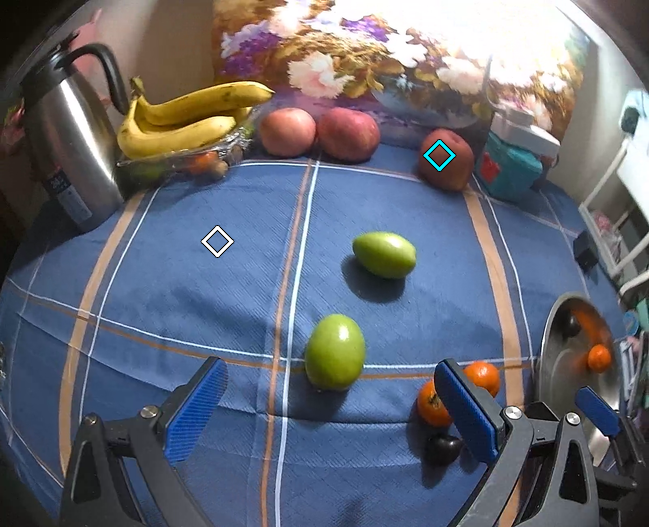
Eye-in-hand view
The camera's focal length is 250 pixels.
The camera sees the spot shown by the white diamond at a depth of 8.4 inches.
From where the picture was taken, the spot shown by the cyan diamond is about 9.4 inches away.
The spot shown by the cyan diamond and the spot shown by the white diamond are 10.2 inches apart.
